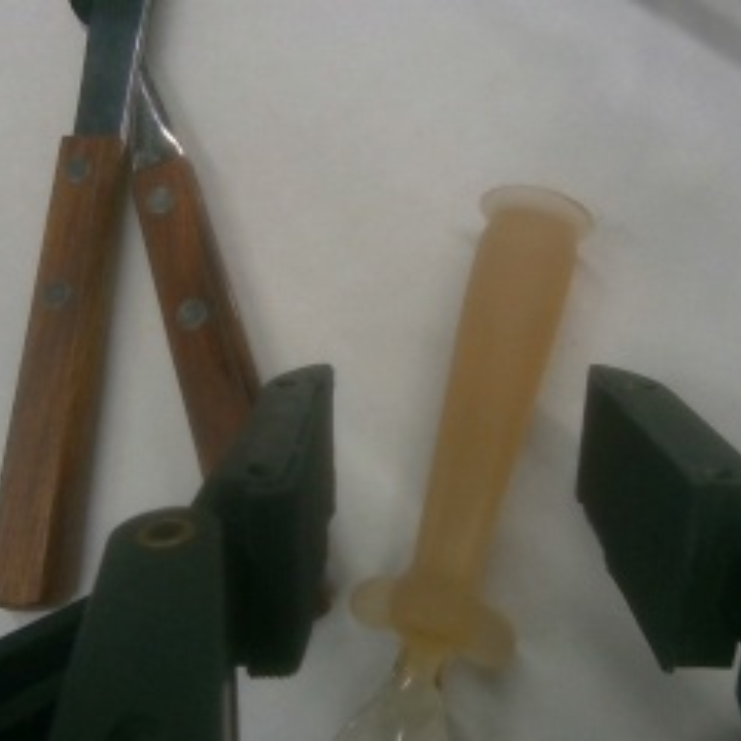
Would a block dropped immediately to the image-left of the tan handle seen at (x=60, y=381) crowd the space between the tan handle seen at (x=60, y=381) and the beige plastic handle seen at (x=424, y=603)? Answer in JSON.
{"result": "no"}

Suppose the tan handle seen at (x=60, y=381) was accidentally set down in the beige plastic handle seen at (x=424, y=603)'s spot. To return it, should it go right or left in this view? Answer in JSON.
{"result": "left"}

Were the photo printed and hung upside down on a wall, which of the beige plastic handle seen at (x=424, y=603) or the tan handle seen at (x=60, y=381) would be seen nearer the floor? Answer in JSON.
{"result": "the tan handle"}

